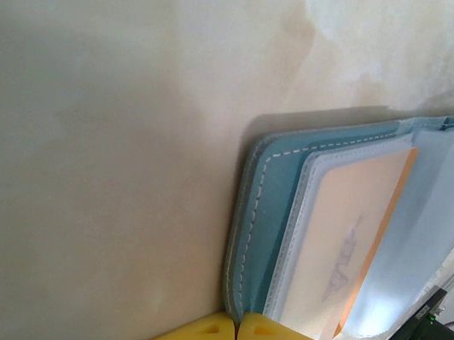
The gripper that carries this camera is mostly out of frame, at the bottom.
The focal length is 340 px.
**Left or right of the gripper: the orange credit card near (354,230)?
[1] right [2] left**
1

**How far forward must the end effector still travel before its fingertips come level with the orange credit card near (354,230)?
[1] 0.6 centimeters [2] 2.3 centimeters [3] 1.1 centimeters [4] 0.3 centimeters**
2

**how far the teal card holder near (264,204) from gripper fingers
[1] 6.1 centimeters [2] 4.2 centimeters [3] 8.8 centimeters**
2

